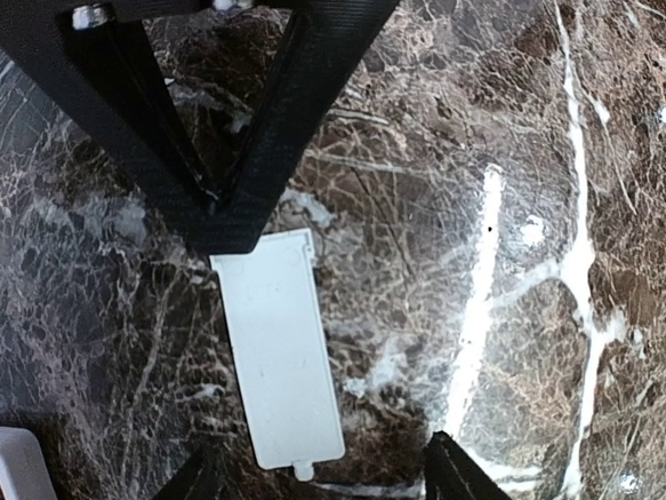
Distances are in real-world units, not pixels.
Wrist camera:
What distance separates the spot at pixel 74,374 from the spot at pixel 435,34?
~0.152 m

What distance separates the spot at pixel 25,318 from the spot at pixel 299,245?
~0.090 m

What distance separates the spot at pixel 325,398 from the spot at pixel 21,144?
~0.126 m

Need depth of the spot at pixel 299,245 from the camera.
~0.101 m

How far does the camera sit from the spot at pixel 97,497?
~0.091 m

Depth of the spot at pixel 21,144 from the viewer?
~0.099 m

Let me know whether the spot at pixel 435,34 is farther from the camera than 0.06 m.
Yes

what is distance of the spot at pixel 25,318 to the camera
~0.094 m

